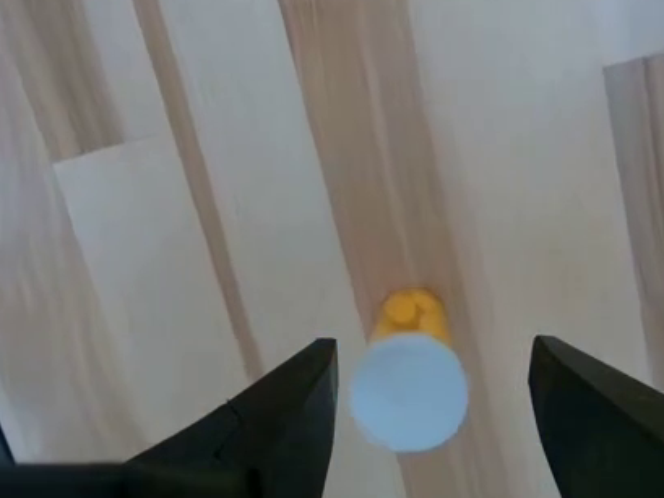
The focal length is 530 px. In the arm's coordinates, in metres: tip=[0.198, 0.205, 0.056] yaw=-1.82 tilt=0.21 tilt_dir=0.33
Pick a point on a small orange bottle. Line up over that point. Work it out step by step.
Small orange bottle: at (409, 386)
Going straight down, the gripper lands at: (438, 350)
Offset right in the picture ≈ -0.006 m
Offset up in the picture ≈ -0.009 m
Picture right, in the arm's axes = (cos(yaw), sin(yaw)) = (cos(-1.82), sin(-1.82)) = (-0.247, -0.969)
Picture up, in the arm's axes = (-sin(yaw), cos(yaw)) = (0.969, -0.247)
Move = offset right × picture right + offset up × picture up = -0.006 × (-0.247, -0.969) + (-0.009) × (0.969, -0.247) = (-0.007, 0.008) m
Goal = tip + move = (0.198, 0.205) + (-0.007, 0.008) = (0.191, 0.213) m
Distance to move = √((-0.007)² + 0.008²) = 0.011 m
Lined up already (within 0.02 m)? 0.011 < 0.02, so yes
